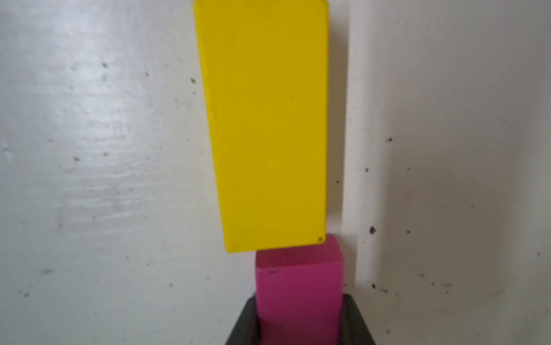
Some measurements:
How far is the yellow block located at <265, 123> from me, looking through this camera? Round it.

Approx. 7 cm

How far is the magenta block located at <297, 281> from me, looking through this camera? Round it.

Approx. 8 cm

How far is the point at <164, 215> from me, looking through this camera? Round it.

Approx. 9 cm

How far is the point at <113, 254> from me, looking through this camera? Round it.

Approx. 9 cm

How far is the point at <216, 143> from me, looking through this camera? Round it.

Approx. 7 cm

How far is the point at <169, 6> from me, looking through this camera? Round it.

Approx. 7 cm

